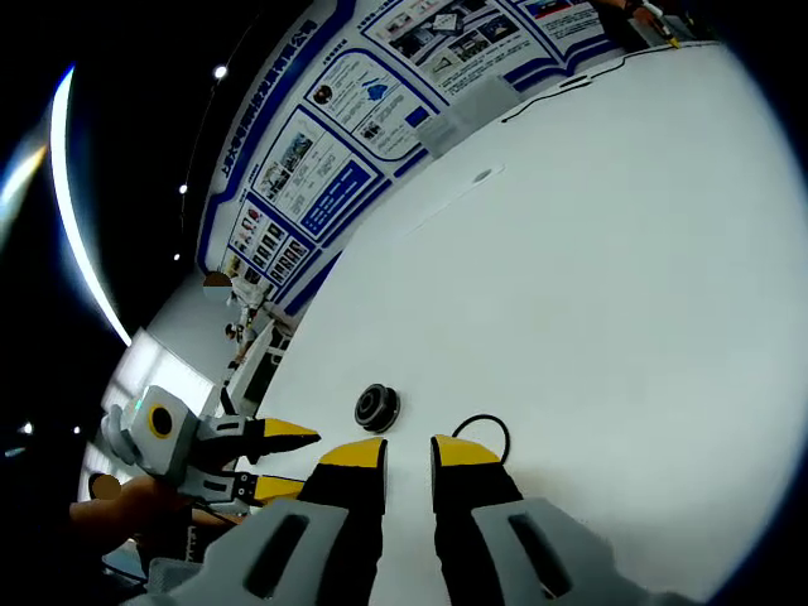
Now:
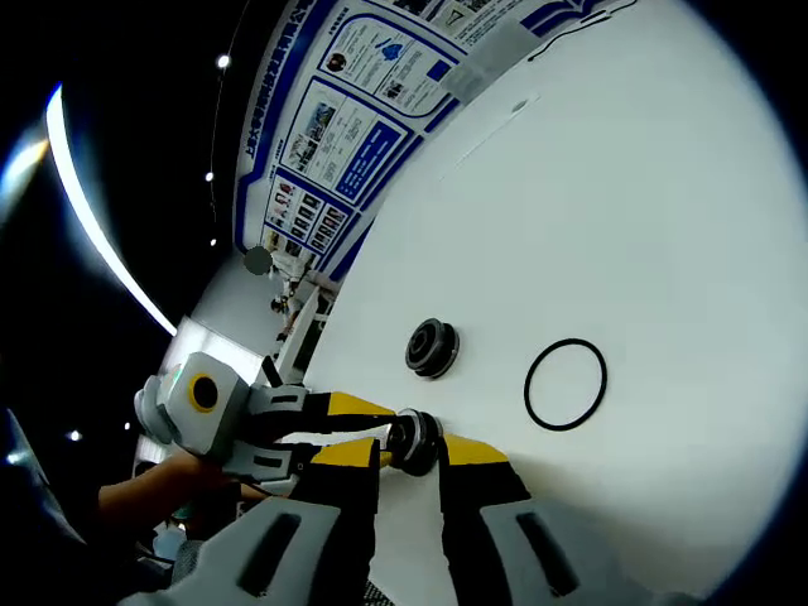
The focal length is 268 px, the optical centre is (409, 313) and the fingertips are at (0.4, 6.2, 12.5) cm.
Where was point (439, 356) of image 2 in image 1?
[383, 416]
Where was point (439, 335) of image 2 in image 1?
[384, 399]
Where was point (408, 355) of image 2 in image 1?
[357, 412]
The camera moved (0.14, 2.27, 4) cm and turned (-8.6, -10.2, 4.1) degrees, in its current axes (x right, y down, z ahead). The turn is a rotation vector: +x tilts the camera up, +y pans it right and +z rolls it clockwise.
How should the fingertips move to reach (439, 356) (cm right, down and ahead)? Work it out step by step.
Match in image 1: (383, 416)
Lens distortion: too large to triangulate
Depth ≈ 18.2 cm
Right of the camera = (x - centre x) × depth / focal length = (439 - 409) × 18.2 / 268 = 2.0 cm
Down from the camera = (y - centre y) × depth / focal length = (356 - 313) × 18.2 / 268 = 2.9 cm
From the fingertips = (right, down, depth) - fingertips = (2.0, 2.9, 18.2) - (0.4, 6.2, 12.5) = (1.6, -3.3, 5.7) cm
Between the fingers? no
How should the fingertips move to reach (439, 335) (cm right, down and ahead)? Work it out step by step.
Match in image 1: (384, 399)
Lens distortion: too large to triangulate
Depth ≈ 18.3 cm
Right of the camera = (x - centre x) × depth / focal length = (439 - 409) × 18.3 / 268 = 2.0 cm
Down from the camera = (y - centre y) × depth / focal length = (335 - 313) × 18.3 / 268 = 1.5 cm
From the fingertips = (right, down, depth) - fingertips = (2.0, 1.5, 18.3) - (0.4, 6.2, 12.5) = (1.6, -4.7, 5.8) cm
Between the fingers? no
